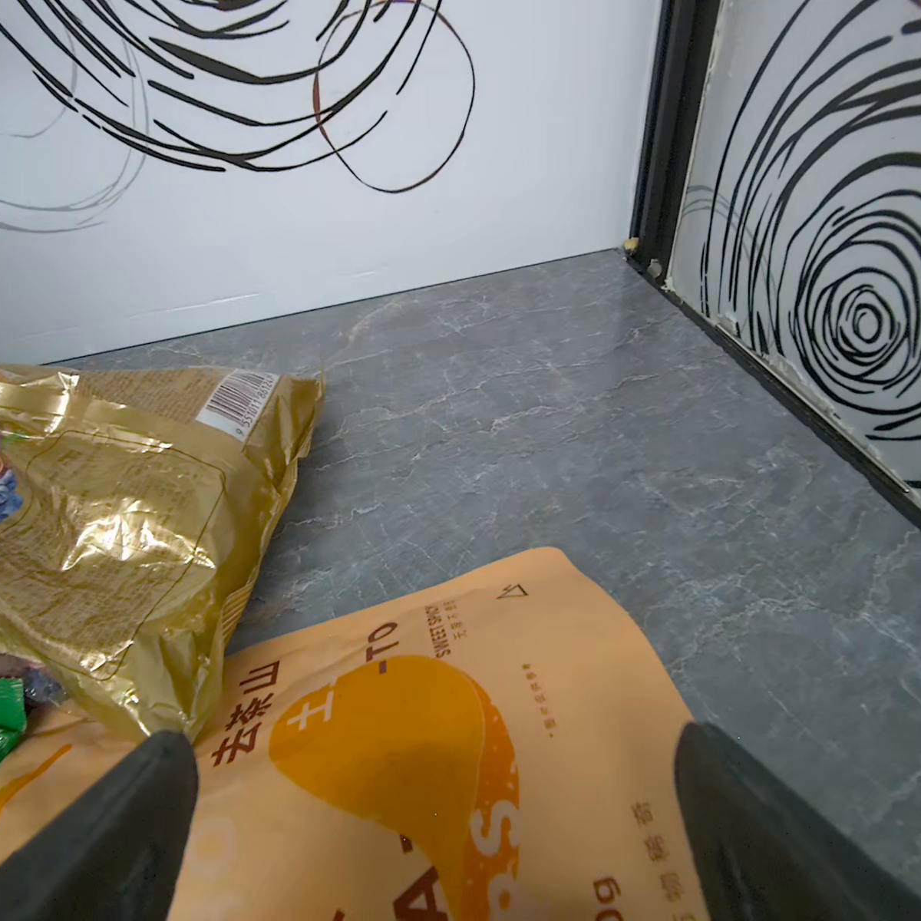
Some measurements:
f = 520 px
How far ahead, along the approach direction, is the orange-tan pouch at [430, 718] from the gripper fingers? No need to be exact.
Approximately 40 mm
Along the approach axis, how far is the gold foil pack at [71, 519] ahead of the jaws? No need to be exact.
Approximately 115 mm
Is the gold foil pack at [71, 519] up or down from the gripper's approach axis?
Down
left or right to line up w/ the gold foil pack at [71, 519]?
Left
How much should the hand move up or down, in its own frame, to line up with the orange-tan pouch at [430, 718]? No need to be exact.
43 mm down
